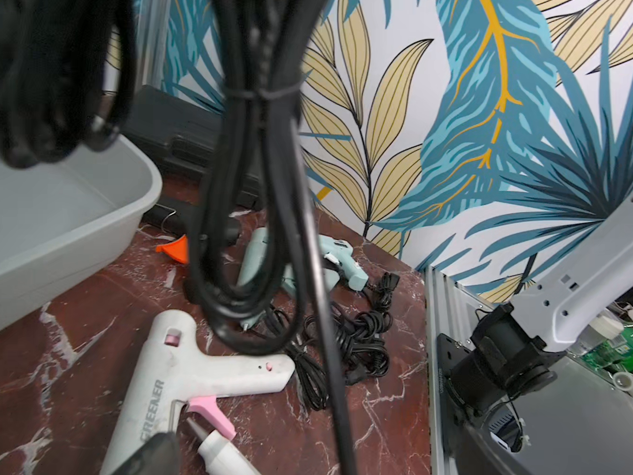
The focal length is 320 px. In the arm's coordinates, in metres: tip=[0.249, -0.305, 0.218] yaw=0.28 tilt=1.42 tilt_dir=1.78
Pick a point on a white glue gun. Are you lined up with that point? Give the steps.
White glue gun: at (179, 376)
Going straight down, the gripper lands: below the image
Error right in the image ~ -0.048 m
Error up in the image ~ 0.112 m
Image right, in the arm's axes = (cos(yaw), sin(yaw)) = (cos(0.28), sin(0.28)) = (0.961, 0.276)
Image up, in the arm's axes = (-sin(yaw), cos(yaw)) = (-0.276, 0.961)
Move = error right * image right + error up * image up = -0.048 * (0.961, 0.276) + 0.112 * (-0.276, 0.961) = (-0.077, 0.094) m
Target = tip + move = (0.249, -0.305) + (-0.077, 0.094) = (0.172, -0.211) m
Distance to move = sqrt((-0.077)**2 + 0.094**2) = 0.122 m
Lined up (within 0.02 m)? 0.122 >= 0.02, so no
